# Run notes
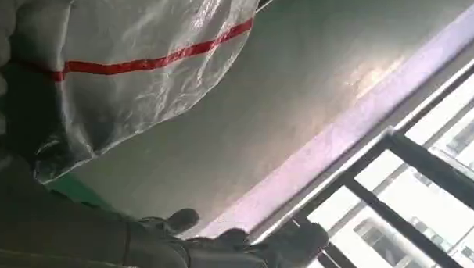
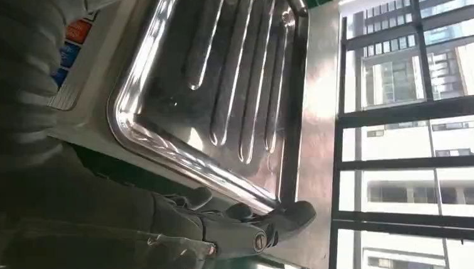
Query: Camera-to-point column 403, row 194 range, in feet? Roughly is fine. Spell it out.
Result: Eight feet
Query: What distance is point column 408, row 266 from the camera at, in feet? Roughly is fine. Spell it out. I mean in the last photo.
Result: Seven feet
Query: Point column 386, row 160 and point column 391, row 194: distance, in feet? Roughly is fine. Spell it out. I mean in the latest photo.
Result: One foot
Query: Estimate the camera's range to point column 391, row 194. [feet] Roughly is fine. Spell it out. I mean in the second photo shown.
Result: Eight feet
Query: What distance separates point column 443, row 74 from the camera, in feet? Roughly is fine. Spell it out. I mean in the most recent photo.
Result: Nine feet
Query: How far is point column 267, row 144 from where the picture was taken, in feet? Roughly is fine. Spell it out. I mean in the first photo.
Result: Two feet
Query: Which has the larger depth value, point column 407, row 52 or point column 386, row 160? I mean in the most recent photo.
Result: Point column 407, row 52
